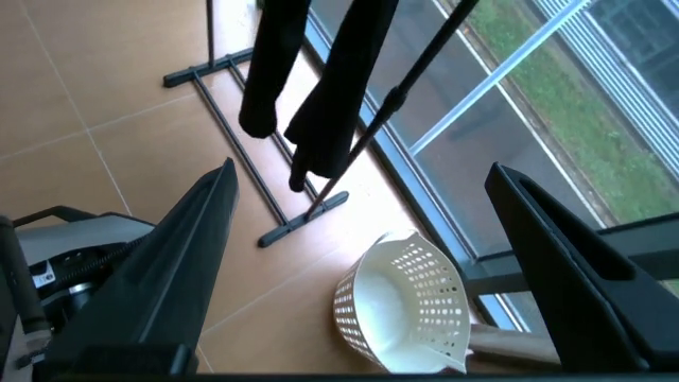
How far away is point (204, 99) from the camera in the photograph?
1.36 metres

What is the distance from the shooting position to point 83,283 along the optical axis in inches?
33.12

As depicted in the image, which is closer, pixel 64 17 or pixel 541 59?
pixel 541 59

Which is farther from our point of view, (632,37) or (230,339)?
(230,339)

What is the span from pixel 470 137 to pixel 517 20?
1.307 ft

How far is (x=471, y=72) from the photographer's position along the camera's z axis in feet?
3.68

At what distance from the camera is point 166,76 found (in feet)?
4.33

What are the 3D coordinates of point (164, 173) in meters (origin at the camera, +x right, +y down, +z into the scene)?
(-0.613, -0.062, 1.207)

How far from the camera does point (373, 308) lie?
4.111 ft

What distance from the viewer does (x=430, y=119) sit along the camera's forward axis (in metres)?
1.35

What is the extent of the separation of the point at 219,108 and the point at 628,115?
1.31 metres

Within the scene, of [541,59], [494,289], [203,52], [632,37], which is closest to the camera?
[632,37]

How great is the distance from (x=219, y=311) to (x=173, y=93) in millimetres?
844

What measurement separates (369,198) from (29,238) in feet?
3.54

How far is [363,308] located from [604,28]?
1.08 metres

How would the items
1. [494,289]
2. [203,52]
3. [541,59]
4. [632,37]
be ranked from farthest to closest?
1. [203,52]
2. [494,289]
3. [541,59]
4. [632,37]

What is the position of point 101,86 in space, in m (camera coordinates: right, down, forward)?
(-0.869, -0.384, 1.238)

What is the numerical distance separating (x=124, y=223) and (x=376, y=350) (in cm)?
89.3

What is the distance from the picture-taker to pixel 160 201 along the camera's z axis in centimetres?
116.7

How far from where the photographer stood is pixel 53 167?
108.9cm

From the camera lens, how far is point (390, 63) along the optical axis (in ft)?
4.56

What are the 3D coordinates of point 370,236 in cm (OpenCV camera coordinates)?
(13.3, 18.2, 137.8)
